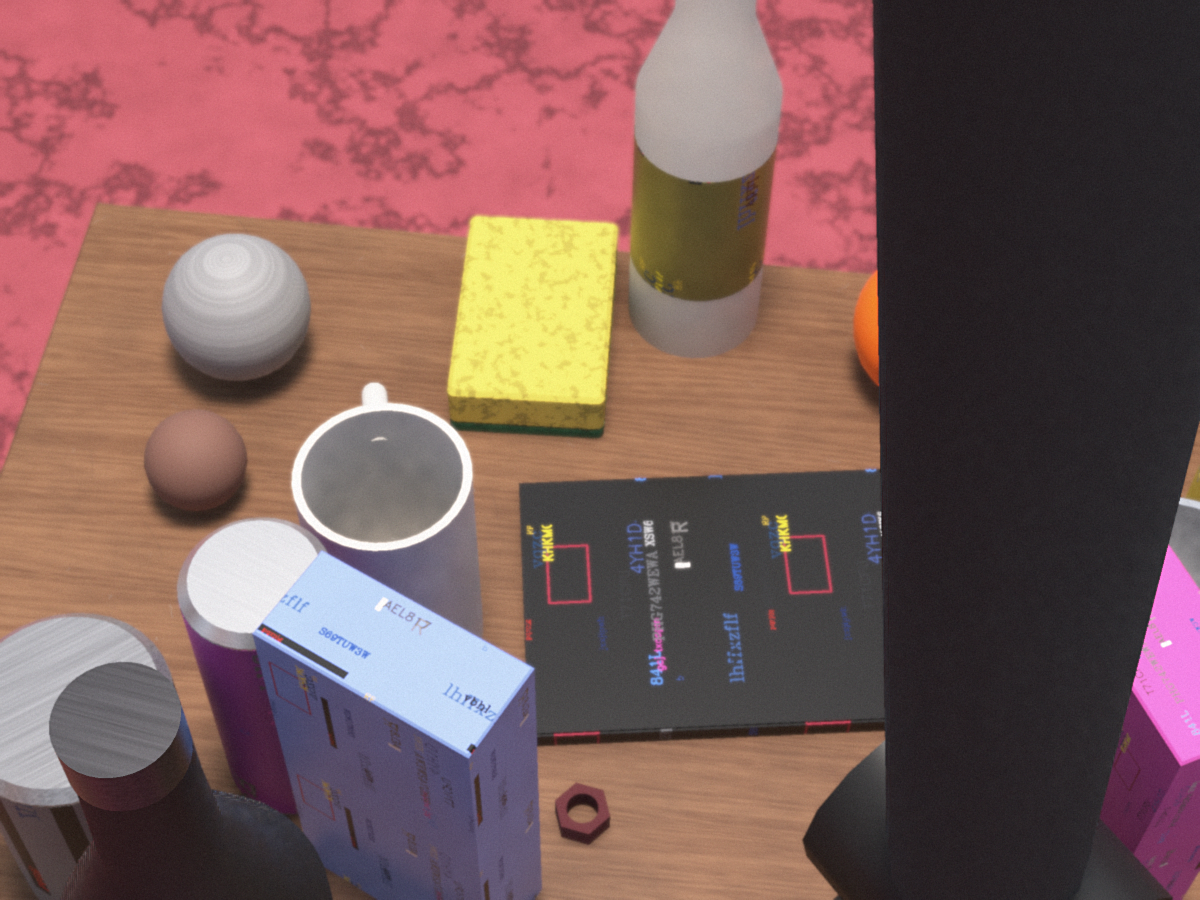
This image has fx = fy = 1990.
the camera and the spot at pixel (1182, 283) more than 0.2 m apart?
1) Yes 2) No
1
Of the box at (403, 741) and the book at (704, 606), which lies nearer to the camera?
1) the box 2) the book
1
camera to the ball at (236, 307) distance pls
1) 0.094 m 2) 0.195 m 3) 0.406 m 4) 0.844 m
4
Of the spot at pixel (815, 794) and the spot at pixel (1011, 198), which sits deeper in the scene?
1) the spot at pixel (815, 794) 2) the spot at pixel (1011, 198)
1
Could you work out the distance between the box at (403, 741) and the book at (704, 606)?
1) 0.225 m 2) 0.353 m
1
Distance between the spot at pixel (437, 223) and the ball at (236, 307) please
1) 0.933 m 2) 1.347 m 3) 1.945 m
1
